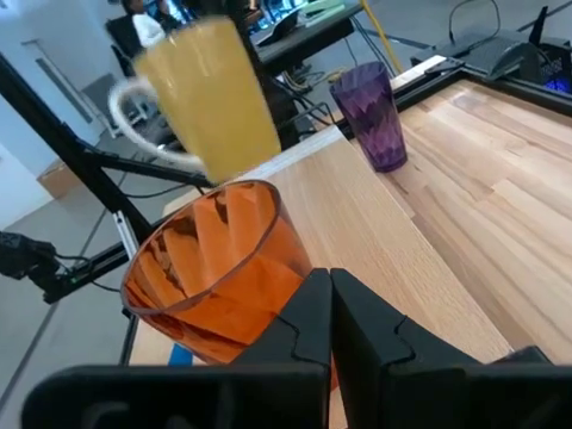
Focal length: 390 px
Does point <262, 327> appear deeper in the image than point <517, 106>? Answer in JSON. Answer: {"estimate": false}
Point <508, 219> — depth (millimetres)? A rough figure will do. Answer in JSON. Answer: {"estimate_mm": 445}
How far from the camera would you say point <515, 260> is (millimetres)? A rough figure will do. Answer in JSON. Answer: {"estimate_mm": 398}
